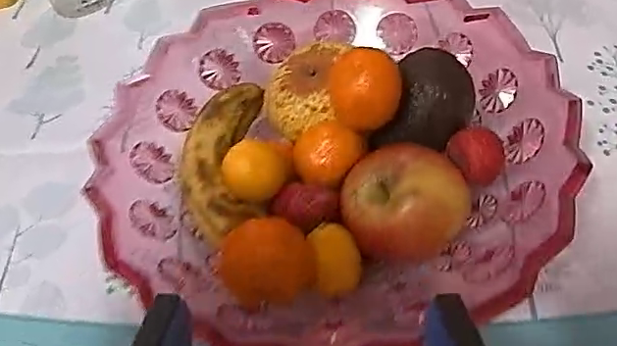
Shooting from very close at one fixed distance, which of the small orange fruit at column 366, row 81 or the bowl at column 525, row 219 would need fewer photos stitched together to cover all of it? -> the small orange fruit
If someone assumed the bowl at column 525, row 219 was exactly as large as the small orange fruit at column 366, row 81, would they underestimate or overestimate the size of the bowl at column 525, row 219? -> underestimate
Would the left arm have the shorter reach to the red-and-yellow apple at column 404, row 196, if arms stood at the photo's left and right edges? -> no
